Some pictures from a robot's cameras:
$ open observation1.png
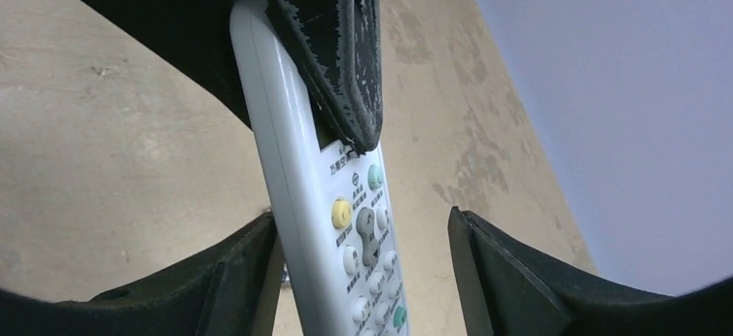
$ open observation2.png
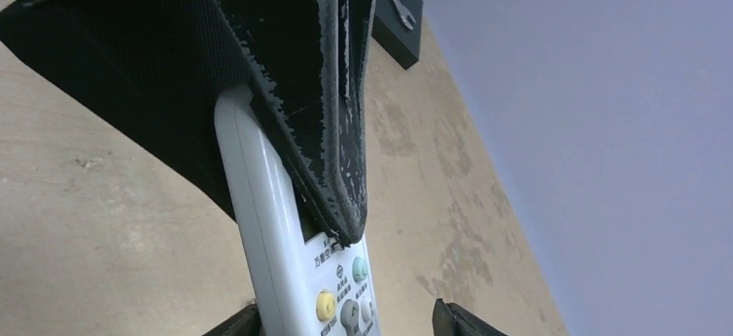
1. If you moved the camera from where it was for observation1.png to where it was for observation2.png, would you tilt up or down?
Up
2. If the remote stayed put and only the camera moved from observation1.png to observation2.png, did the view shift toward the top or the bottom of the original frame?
The top
